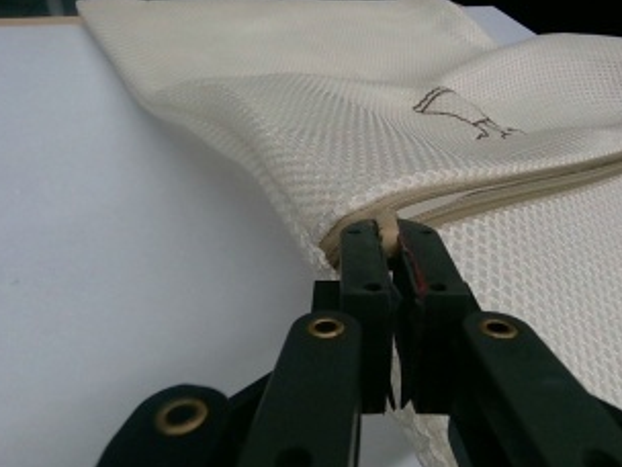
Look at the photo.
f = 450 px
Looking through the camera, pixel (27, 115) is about 27.9cm away.
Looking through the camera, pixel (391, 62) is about 41.9cm away.
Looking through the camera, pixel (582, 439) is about 4.8cm away.
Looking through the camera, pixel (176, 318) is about 20.9cm away.
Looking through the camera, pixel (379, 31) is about 45.8cm away.
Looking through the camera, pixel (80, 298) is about 20.8cm away.
